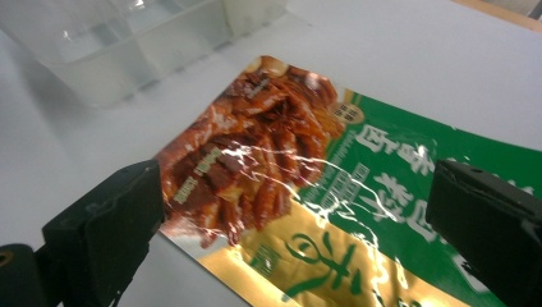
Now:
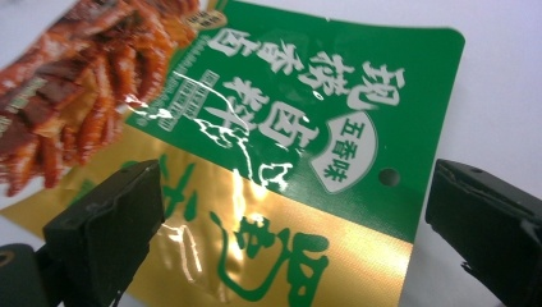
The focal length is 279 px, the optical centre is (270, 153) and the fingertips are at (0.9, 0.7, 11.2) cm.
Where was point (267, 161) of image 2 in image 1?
[416, 252]
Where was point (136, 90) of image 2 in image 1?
[299, 171]
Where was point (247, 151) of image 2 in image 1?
[398, 241]
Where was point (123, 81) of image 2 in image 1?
[288, 161]
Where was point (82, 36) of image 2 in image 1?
[246, 114]
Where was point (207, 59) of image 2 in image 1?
[357, 152]
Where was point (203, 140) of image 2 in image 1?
[360, 225]
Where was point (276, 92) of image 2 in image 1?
[418, 191]
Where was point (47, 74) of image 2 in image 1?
[222, 145]
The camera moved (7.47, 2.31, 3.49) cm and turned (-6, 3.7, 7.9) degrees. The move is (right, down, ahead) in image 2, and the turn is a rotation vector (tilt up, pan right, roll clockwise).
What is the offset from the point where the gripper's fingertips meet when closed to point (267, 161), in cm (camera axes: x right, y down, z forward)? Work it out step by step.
In image 1: (416, 252)
Lens distortion: small
Without the rotation = (416, 252) rotated by (6, -3.7, -7.9) degrees = (400, 199)
Parallax in x = 400 − 267 = 133 px
Pixels from centre = 400 − 270 = 130 px
Depth = (focal length × move right − pixels from centre × move ahead) / parallax = (279 × 7.47 − 130 × 3.49) / 133 = (2084.13 − 453.7) / 133 = 1630.43 / 133 = 12.3 cm
Right of the camera = (x − centre x) × depth / focal length = (267 − 270) × 12.3 / 279 = -0.1 cm
Down from the camera = (y − centre y) × depth / focal length = (161 − 153) × 12.3 / 279 = 0.4 cm
Offset = (right, down, depth) − fingertips = (-0.1, 0.4, 12.3) − (0.9, 0.7, 11.2) = (-1.0, -0.3, 1.1) cm
Between the fingers? maybe
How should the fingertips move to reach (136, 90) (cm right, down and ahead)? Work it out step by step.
In image 1: (299, 171)
Lens distortion: small
Without the rotation = (299, 171) rotated by (6, -3.7, -7.9) degrees = (281, 139)
Parallax in x = 281 − 136 = 145 px
Pixels from centre = 281 − 270 = 11 px
Depth = (focal length × move right − pixels from centre × move ahead) / parallax = (279 × 7.47 − 11 × 3.49) / 145 = (2084.13 − 38.39) / 145 = 2045.74 / 145 = 14.1 cm
Right of the camera = (x − centre x) × depth / focal length = (136 − 270) × 14.1 / 279 = -6.8 cm
Down from the camera = (y − centre y) × depth / focal length = (90 − 153) × 14.1 / 279 = -3.2 cm
Offset = (right, down, depth) − fingertips = (-6.8, -3.2, 14.1) − (0.9, 0.7, 11.2) = (-7.7, -3.9, 2.9) cm
Between the fingers? no
